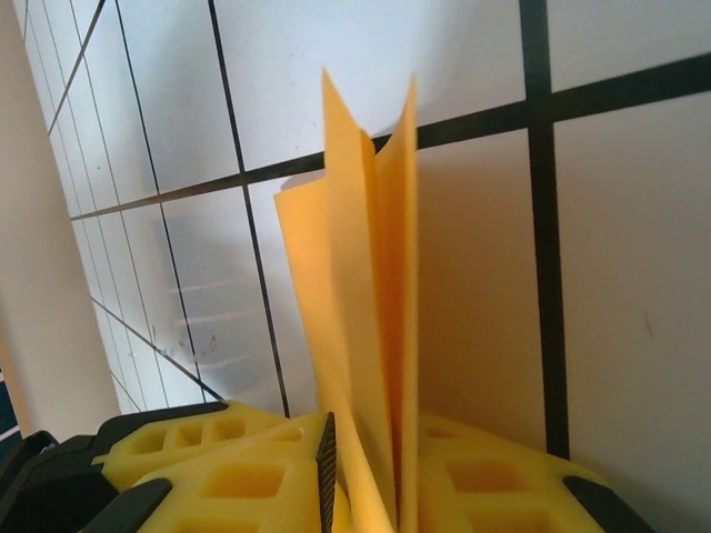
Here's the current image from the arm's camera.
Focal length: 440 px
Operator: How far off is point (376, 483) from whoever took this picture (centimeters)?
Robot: Maybe 7.3 cm.
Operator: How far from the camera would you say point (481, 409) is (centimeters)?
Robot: Point (481, 409) sits about 8.3 cm away.
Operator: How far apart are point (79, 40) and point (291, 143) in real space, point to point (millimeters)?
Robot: My estimate is 257 mm.
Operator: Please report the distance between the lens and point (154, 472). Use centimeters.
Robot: Roughly 6.7 cm.
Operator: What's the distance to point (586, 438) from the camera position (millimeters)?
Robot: The depth is 68 mm.
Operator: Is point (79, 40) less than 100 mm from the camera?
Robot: No.
